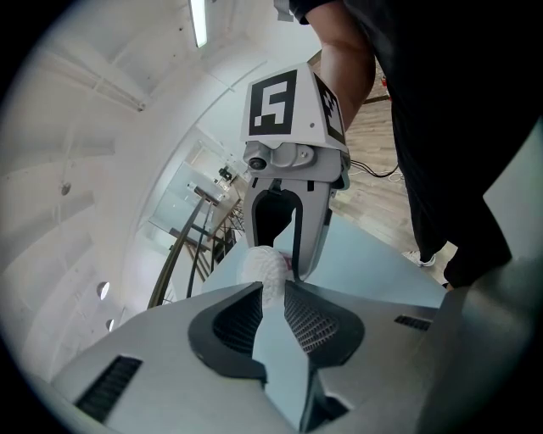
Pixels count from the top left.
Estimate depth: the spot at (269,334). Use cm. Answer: about 27.0cm
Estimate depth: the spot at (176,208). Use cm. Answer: about 415.1cm
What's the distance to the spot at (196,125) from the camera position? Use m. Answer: about 2.133m
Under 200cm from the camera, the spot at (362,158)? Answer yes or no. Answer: yes
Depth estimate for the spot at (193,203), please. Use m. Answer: about 4.309m
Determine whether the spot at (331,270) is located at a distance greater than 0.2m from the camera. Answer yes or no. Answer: yes
